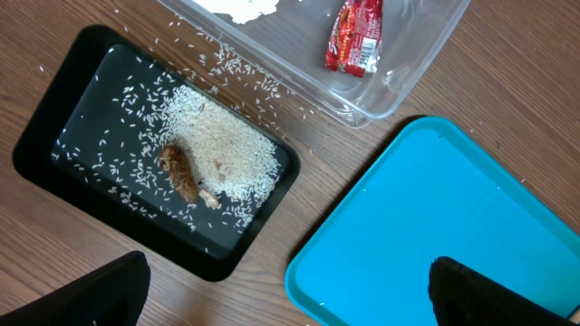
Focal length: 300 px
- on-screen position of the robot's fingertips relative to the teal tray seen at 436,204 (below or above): Below.
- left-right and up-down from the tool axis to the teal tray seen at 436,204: 190 millimetres to the right and 145 millimetres down.
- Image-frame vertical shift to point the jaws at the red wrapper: Up.
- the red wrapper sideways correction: 70 millimetres to the right.
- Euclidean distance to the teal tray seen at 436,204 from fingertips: 348 millimetres.
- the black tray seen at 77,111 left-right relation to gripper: Left.
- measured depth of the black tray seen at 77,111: 339 millimetres.
